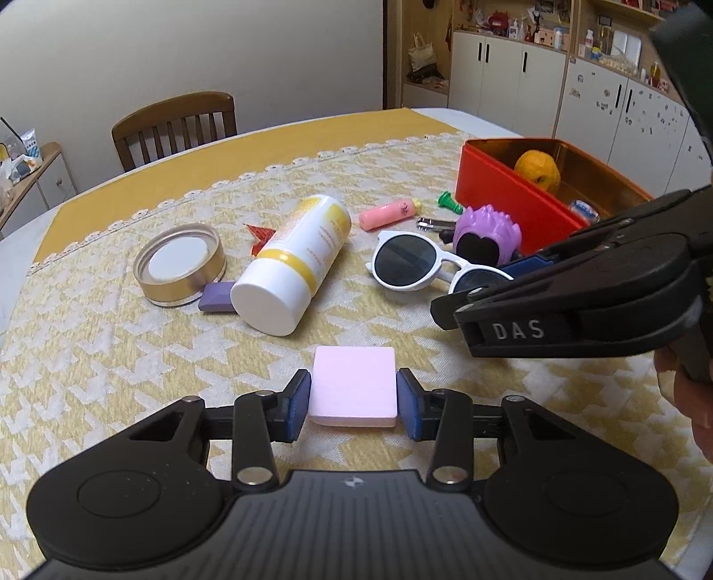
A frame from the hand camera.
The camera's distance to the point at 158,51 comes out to 72.0 centimeters.
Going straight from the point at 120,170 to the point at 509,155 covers 119.4 centimeters.
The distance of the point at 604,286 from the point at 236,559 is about 9.5 centimeters.
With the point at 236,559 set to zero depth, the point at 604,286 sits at 2.8 centimeters.
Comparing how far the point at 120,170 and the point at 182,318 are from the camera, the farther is the point at 120,170.
